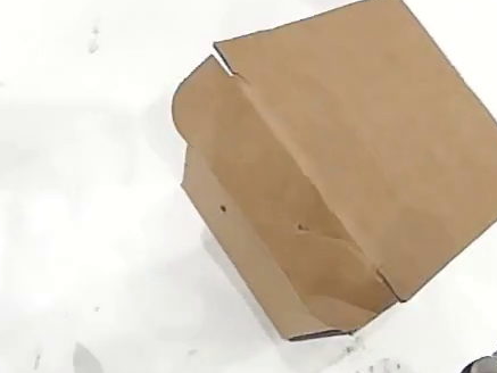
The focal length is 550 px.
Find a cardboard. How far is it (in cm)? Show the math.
Pixel: (346, 162)
Edges: (243, 37), (428, 280)
Size in pixels = √((428 − 243)² + (280 − 37)²) = 305 px
Actual size ≈ 8.3 cm
Distance = focal length × actual size ÷ size in pixels = 550 × 8.3 ÷ 305 = 15.0 cm
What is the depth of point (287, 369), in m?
0.225
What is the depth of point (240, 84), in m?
0.146
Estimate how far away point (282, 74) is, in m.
0.151
